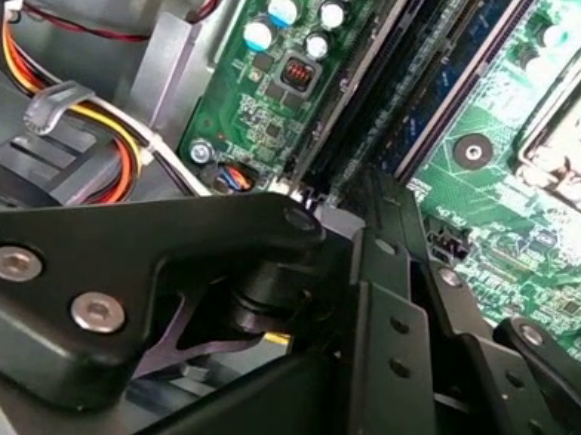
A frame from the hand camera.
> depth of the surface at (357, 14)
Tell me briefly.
Around 15.8 cm.
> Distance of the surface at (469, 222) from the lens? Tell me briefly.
Maybe 19.1 cm.
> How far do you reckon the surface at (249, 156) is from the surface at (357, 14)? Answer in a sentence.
I get 5.7 cm.
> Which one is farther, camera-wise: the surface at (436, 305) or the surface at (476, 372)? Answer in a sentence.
The surface at (436, 305) is more distant.
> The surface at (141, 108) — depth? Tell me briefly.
Maybe 19.4 cm.
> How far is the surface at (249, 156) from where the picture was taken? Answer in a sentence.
The surface at (249, 156) sits about 19.1 cm away.
